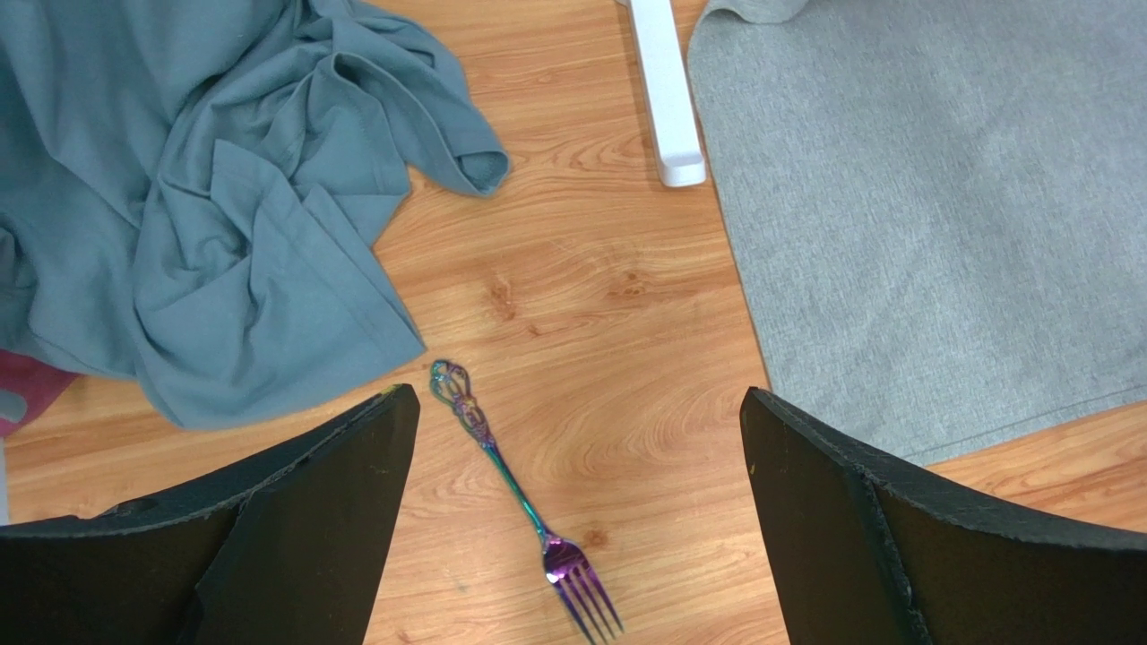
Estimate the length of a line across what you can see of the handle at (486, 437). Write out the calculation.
Physical size ≈ 13.8 cm
Edges: (435, 361), (552, 536)
Apparent size = √((552 - 435)² + (536 - 361)²) = 211 px
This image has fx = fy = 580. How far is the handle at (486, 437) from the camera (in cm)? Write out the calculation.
Depth = focal length × physical size / apparent size = 580 × 13.8 / 211 = 37.9 cm
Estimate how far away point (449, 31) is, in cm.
43.7
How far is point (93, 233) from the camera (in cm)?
34.2
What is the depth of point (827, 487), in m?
0.098
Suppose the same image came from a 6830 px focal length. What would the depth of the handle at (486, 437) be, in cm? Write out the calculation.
Depth = focal length × physical size / apparent size = 6830 × 13.8 / 211 = 446.7 cm
